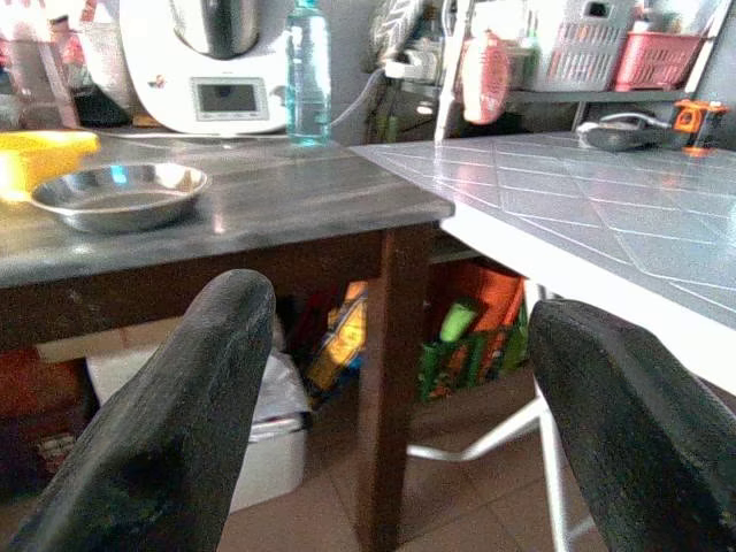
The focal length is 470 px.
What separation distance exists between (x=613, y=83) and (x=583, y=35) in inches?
7.86

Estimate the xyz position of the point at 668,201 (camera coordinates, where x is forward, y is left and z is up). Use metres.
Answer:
(0.580, -0.373, 0.088)

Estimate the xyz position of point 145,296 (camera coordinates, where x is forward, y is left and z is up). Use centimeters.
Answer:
(44.4, 21.8, -2.3)

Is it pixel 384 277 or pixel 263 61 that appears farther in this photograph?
pixel 263 61

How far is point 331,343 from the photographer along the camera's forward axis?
99.4 centimetres

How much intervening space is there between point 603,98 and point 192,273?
981mm

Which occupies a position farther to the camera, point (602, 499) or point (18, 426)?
point (18, 426)

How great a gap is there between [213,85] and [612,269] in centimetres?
67.7

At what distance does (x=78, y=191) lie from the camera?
1.526ft

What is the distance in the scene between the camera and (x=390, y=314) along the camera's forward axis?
59.6 centimetres

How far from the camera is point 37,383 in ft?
2.94

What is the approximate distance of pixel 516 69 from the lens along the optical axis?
931mm

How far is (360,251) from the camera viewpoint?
53.9 centimetres

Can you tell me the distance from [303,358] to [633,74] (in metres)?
1.00

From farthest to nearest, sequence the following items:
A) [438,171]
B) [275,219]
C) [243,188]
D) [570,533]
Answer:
[570,533] > [438,171] > [243,188] > [275,219]

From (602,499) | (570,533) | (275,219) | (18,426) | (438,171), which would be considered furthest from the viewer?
(18,426)

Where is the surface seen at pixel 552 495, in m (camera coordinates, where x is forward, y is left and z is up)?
(0.772, -0.302, -0.375)

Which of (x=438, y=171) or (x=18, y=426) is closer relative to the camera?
(x=438, y=171)

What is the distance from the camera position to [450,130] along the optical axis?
0.91 meters

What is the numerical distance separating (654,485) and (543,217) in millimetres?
475

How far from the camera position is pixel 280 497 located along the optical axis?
3.212 feet

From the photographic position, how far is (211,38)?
2.516 ft

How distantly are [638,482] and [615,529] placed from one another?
0.45 inches
